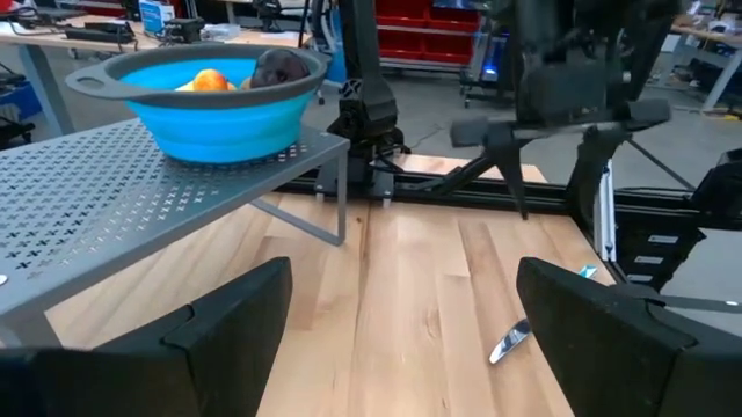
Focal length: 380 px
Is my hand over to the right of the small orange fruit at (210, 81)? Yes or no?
yes
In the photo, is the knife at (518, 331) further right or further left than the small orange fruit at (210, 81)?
right
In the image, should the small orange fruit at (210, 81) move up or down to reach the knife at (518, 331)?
down
